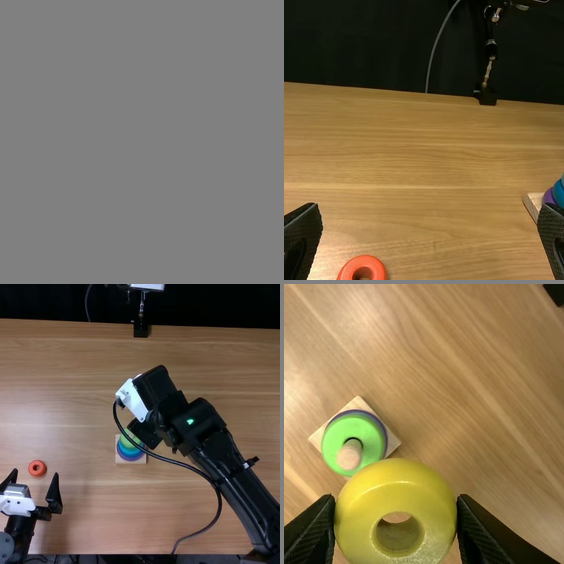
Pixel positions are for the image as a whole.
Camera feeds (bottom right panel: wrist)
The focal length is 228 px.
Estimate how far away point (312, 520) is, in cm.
7.2
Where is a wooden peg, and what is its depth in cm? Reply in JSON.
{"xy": [350, 454], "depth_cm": 15.0}
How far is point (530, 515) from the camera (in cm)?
34.9
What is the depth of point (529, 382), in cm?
34.6
